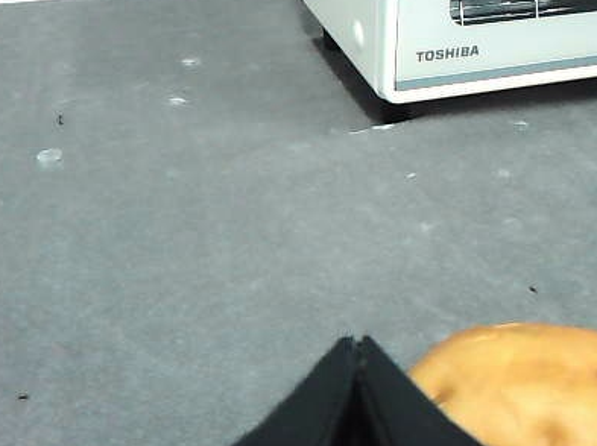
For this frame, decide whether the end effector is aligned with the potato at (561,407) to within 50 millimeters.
no
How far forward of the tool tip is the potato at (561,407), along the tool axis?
50 millimeters
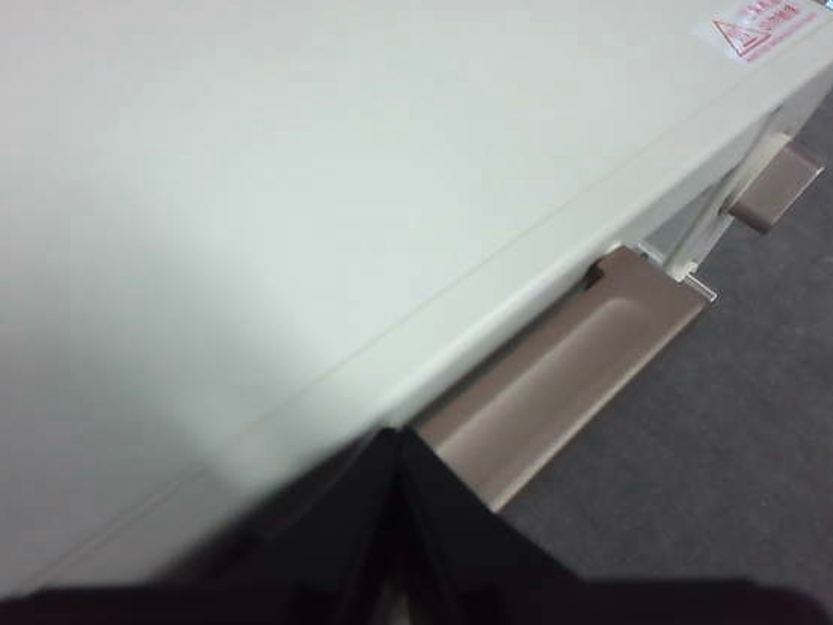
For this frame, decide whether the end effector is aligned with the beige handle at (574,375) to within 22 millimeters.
no
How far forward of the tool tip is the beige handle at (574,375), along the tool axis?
37 millimeters
